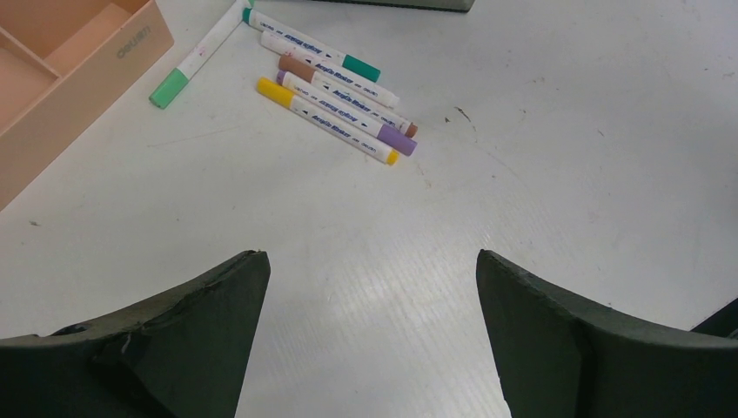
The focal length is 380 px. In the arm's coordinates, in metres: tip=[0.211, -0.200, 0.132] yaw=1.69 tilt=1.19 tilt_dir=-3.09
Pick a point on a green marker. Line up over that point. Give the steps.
Green marker: pixel (259, 22)
Spot straight below the gripper: (344, 291)
Error right in the picture ≈ -0.077 m
Error up in the picture ≈ 0.214 m
Picture right, in the arm's axes = (cos(yaw), sin(yaw)) = (cos(1.69), sin(1.69)) = (-0.119, 0.993)
Picture up, in the arm's axes = (-sin(yaw), cos(yaw)) = (-0.993, -0.119)
Move = error right × picture right + error up × picture up = -0.077 × (-0.119, 0.993) + 0.214 × (-0.993, -0.119) = (-0.203, -0.102) m
Goal = tip + move = (0.211, -0.200) + (-0.203, -0.102) = (0.008, -0.302) m
Length of the move = √((-0.203)² + (-0.102)²) = 0.227 m
Already lined up (within 0.02 m)? 0.227 ≥ 0.02, so no
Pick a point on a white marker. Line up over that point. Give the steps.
White marker: pixel (337, 73)
Spot straight below the gripper: (344, 291)
Error right in the picture ≈ -0.012 m
Error up in the picture ≈ 0.170 m
Picture right, in the arm's axes = (cos(yaw), sin(yaw)) = (cos(1.69), sin(1.69)) = (-0.119, 0.993)
Picture up, in the arm's axes = (-sin(yaw), cos(yaw)) = (-0.993, -0.119)
Move = error right × picture right + error up × picture up = -0.012 × (-0.119, 0.993) + 0.170 × (-0.993, -0.119) = (-0.167, -0.032) m
Goal = tip + move = (0.211, -0.200) + (-0.167, -0.032) = (0.044, -0.232) m
Length of the move = √((-0.167)² + (-0.032)²) = 0.170 m
Already lined up (within 0.02 m)? 0.170 ≥ 0.02, so no
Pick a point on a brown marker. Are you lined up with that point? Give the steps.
Brown marker: pixel (291, 65)
Spot straight below the gripper: (344, 291)
Error right in the picture ≈ -0.049 m
Error up in the picture ≈ 0.174 m
Picture right, in the arm's axes = (cos(yaw), sin(yaw)) = (cos(1.69), sin(1.69)) = (-0.119, 0.993)
Picture up, in the arm's axes = (-sin(yaw), cos(yaw)) = (-0.993, -0.119)
Move = error right × picture right + error up × picture up = -0.049 × (-0.119, 0.993) + 0.174 × (-0.993, -0.119) = (-0.167, -0.069) m
Goal = tip + move = (0.211, -0.200) + (-0.167, -0.069) = (0.044, -0.269) m
Length of the move = √((-0.167)² + (-0.069)²) = 0.181 m
Lined up (within 0.02 m)? 0.181 ≥ 0.02, so no
